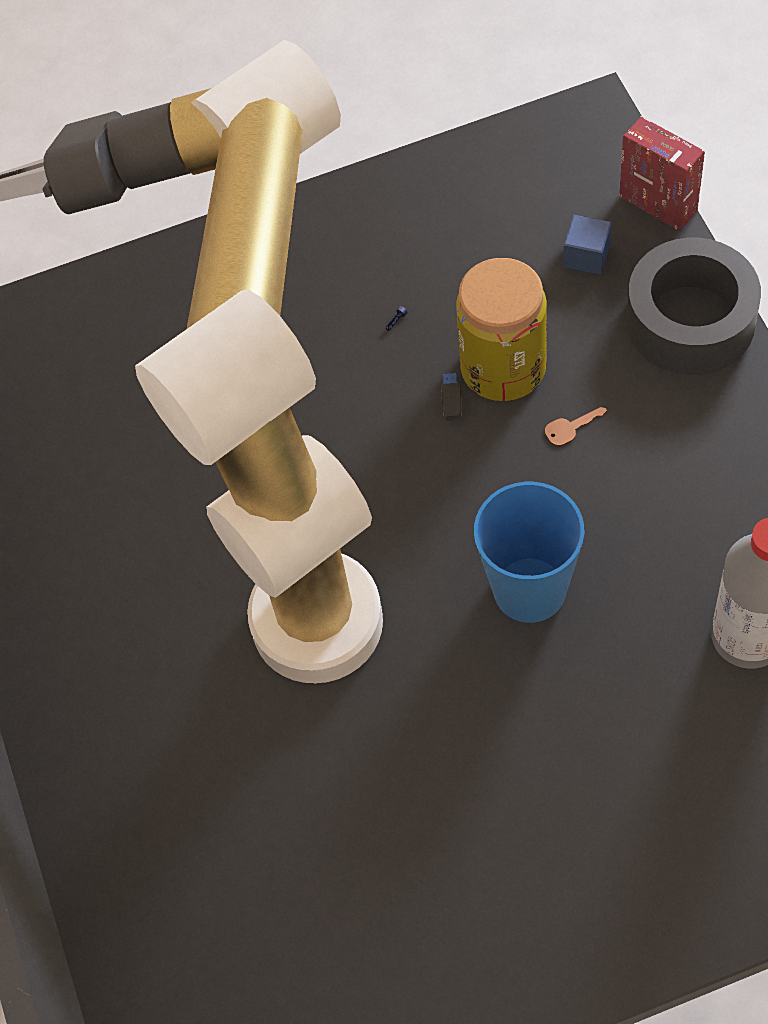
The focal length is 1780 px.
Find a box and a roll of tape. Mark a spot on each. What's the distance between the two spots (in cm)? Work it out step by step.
Box: pixel (661, 173), depth ≈ 160.0 cm
Roll of tape: pixel (699, 272), depth ≈ 159.8 cm
Gap across the image ≈ 9.5 cm
Depth gap = 160.0 − 159.8 = 0.2 cm
Total distance = √(gap across the image² + depth gap²) = √(9.5² + 0.2²) = 9.5 cm
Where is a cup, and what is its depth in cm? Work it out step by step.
Location: (529, 547)
Opposite edges: (474, 533), (574, 565)
Span in the image = √((574 − 474)² + (565 − 533)²) = 105 px
Physical span ≈ 8.3 cm
Depth = focal length × physical span / span in the image = 1780 × 8.3 / 105 = 140.7 cm
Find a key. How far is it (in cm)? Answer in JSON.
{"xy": [569, 428], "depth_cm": 155.5}
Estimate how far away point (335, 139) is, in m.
2.732
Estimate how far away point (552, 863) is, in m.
1.376
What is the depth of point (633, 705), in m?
1.432
